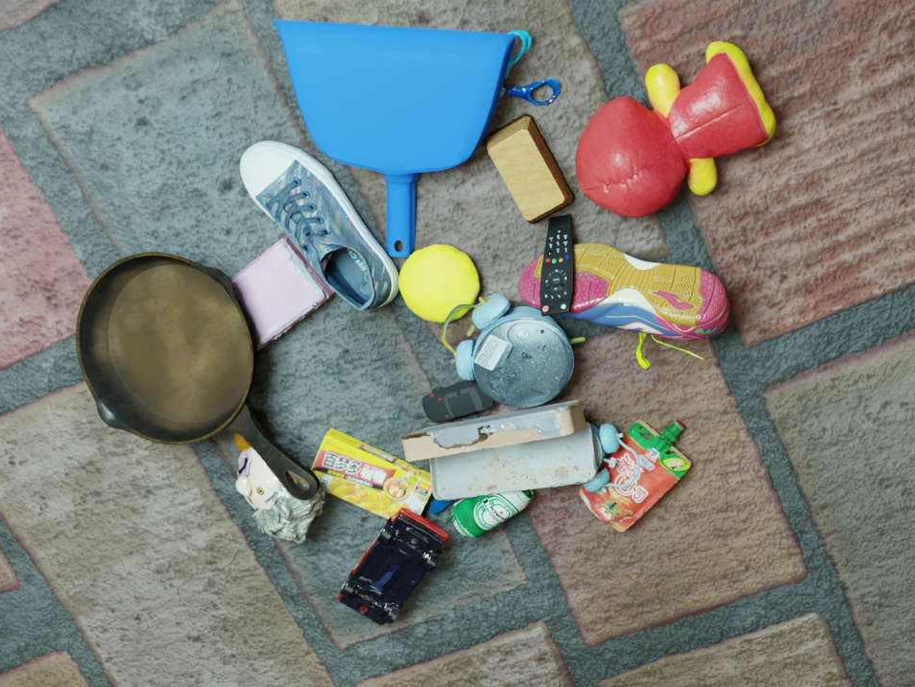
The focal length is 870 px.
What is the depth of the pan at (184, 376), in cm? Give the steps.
Edges: (194, 262), (297, 498)
Real span ~ 30.4 cm
Span in the image = sqrt((297 - 194)**2 + (498 - 262)**2) = 257 px
Distance from the camera = focal length * real span / span in the image = 870 * 30.4 / 257 = 102.9 cm
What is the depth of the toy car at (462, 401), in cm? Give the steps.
Edges: (424, 412), (488, 395)
Real span ~ 8.1 cm
Span in the image = sqrt((488 - 424)**2 + (412 - 395)**2) = 66 px
Distance from the camera = focal length * real span / span in the image = 870 * 8.1 / 66 = 106.8 cm
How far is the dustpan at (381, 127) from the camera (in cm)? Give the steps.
Edges: (280, 40), (515, 40)
Real span ~ 25.6 cm
Span in the image = 515 - 280 = 235 px
Distance from the camera = focal length * real span / span in the image = 870 * 25.6 / 235 = 94.8 cm
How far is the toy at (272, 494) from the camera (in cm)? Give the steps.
Edges: (233, 439), (325, 500)
Real span ~ 13.8 cm
Span in the image = sqrt((325 - 233)**2 + (500 - 439)**2) = 110 px
Distance from the camera = focal length * real span / span in the image = 870 * 13.8 / 110 = 109.1 cm
